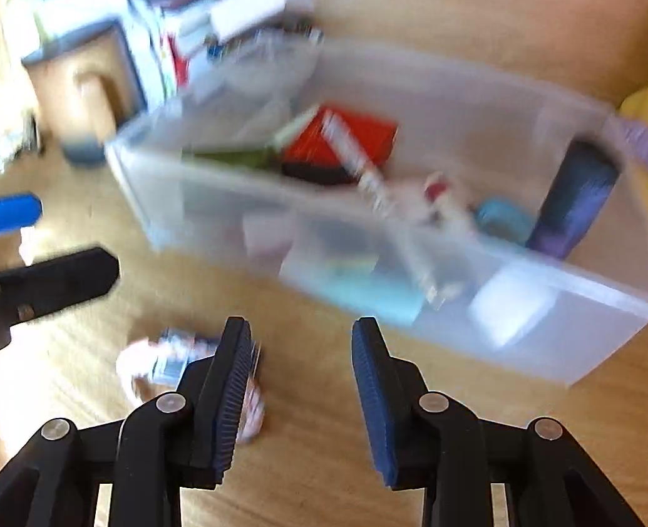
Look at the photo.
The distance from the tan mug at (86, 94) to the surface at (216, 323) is 7 inches.
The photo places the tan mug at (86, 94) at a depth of 8 inches.
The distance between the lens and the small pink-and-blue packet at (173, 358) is 7 inches.
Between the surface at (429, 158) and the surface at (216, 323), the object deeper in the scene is the surface at (429, 158).
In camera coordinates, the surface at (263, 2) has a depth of 10 inches.
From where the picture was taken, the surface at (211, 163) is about 8 inches away.
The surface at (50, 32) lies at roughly 10 inches from the camera.
